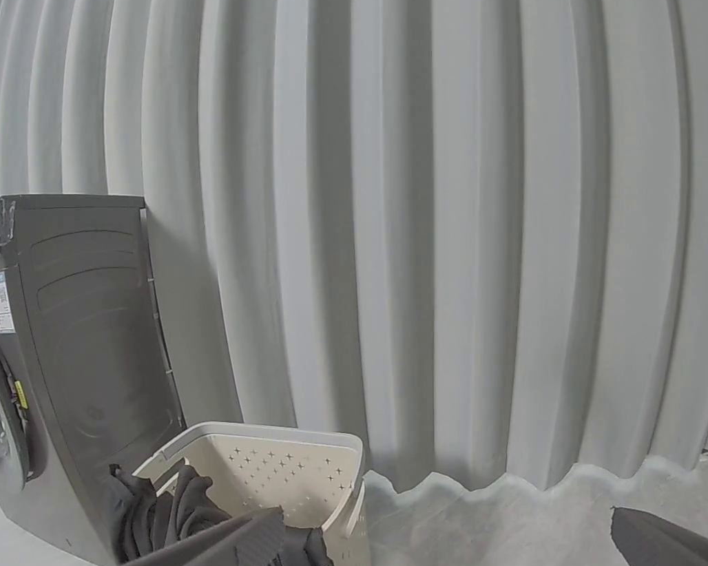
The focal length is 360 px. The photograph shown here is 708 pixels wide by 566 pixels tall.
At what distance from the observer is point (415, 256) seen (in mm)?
798

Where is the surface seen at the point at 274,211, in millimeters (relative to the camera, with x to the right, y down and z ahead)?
(-203, -182, 922)

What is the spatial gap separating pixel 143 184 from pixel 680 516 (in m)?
1.65

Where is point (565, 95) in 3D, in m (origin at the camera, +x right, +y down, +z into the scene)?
(0.427, -0.422, 0.644)

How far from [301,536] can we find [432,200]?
2.312 ft

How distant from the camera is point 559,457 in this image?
75.0 centimetres

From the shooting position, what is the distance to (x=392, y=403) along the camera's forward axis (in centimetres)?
82.9

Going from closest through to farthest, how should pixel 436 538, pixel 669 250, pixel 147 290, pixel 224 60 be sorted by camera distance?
pixel 669 250, pixel 436 538, pixel 224 60, pixel 147 290

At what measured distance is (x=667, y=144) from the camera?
0.59 metres

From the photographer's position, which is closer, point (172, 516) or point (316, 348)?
point (172, 516)

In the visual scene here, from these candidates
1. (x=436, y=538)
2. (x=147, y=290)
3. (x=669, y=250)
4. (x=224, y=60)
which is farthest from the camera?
(x=147, y=290)

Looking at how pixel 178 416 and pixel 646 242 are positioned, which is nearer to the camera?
pixel 646 242

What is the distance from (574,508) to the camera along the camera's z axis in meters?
0.69

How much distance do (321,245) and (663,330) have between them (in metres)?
0.83

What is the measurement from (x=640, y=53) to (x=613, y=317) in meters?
0.66

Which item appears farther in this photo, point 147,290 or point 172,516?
point 147,290

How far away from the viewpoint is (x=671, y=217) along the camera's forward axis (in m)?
0.60

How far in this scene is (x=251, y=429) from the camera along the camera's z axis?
0.68m

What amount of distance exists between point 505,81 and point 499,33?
0.12 m

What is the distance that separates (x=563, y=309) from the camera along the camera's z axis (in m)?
0.70

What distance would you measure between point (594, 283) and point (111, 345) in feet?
3.72

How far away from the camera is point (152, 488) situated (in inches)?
18.36

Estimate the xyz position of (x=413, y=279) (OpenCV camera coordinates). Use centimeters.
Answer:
(13.2, -1.0, 80.1)
